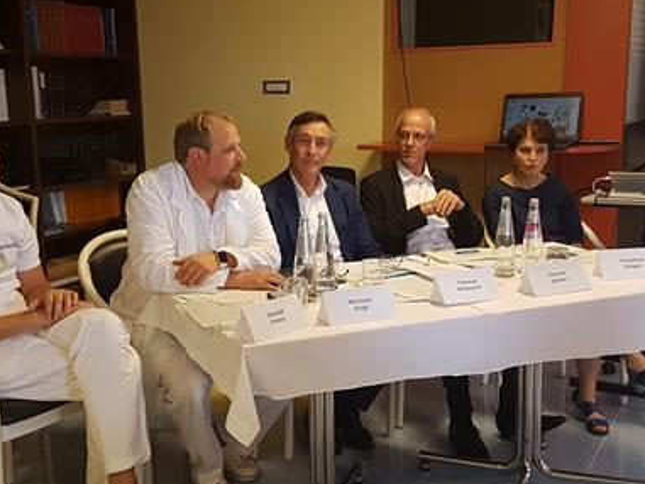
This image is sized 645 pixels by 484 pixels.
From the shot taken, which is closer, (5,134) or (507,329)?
(507,329)

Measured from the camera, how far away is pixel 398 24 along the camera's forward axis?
5.10 m

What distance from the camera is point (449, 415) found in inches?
132

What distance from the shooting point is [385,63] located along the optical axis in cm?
519

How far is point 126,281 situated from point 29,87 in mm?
2388

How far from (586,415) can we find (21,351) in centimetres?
206

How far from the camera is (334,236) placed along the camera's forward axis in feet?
10.4

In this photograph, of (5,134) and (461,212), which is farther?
(5,134)

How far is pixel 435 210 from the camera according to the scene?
3349 millimetres

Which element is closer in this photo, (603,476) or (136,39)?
(603,476)

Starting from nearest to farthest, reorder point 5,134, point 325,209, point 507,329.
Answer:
1. point 507,329
2. point 325,209
3. point 5,134

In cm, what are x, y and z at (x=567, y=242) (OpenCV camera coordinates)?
(93, 0, 343)

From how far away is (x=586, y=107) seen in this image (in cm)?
472

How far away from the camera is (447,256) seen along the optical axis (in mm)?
2933

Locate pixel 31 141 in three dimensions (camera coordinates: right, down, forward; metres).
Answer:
(-1.59, -0.55, 4.95)

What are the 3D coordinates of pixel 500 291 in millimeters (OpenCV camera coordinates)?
(482, 136, 2449)

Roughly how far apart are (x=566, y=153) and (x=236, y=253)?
247 cm

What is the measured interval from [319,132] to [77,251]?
3.09 meters

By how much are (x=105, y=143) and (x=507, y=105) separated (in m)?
2.54

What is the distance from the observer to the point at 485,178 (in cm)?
508

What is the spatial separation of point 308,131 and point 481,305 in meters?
1.07

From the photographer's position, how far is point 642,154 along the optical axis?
589 cm

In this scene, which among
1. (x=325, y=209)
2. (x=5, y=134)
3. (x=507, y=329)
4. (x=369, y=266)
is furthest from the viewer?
(x=5, y=134)
